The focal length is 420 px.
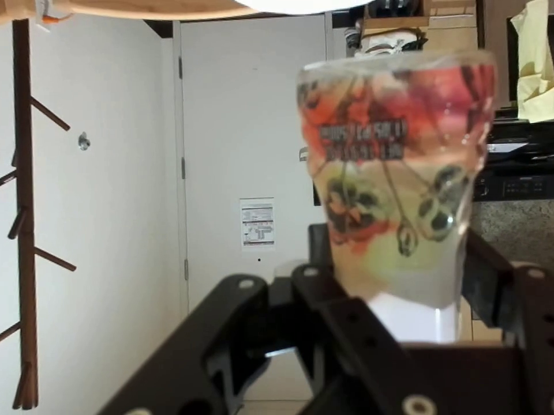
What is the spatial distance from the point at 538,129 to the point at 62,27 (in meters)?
2.059

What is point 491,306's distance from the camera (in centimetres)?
12.7

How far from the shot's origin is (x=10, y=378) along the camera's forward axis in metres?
1.528

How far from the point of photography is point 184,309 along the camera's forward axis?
274.5 cm

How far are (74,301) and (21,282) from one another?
2.180ft

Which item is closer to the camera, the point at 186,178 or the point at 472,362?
the point at 472,362

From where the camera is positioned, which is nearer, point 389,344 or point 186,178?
point 389,344

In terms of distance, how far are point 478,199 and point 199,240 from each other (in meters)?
1.700

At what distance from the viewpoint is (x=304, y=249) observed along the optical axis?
260.7 centimetres

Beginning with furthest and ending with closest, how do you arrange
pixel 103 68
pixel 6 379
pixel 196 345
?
pixel 103 68, pixel 6 379, pixel 196 345

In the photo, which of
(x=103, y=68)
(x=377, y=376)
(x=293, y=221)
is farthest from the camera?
(x=293, y=221)

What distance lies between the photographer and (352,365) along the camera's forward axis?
0.080 meters

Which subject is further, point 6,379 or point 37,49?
point 37,49

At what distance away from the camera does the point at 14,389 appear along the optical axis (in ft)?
5.078

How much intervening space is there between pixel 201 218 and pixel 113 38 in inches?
43.86

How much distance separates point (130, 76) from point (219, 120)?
588 mm

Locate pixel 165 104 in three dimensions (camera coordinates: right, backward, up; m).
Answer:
(-0.691, -2.727, 0.649)

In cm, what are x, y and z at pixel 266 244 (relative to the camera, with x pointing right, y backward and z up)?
(-6.2, -264.1, -22.8)

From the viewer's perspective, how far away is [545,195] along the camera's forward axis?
7.154 feet

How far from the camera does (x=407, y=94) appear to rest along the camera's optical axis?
0.342ft

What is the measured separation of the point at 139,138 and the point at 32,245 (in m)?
1.257

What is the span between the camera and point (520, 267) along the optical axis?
12.2cm

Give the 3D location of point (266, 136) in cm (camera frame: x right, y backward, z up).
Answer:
(-6.2, -266.3, 44.2)
